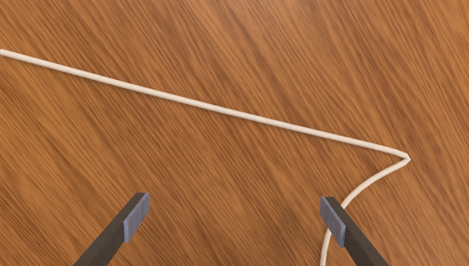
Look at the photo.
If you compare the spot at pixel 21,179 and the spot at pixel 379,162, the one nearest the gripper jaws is the spot at pixel 379,162.
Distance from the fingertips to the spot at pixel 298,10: 12cm.
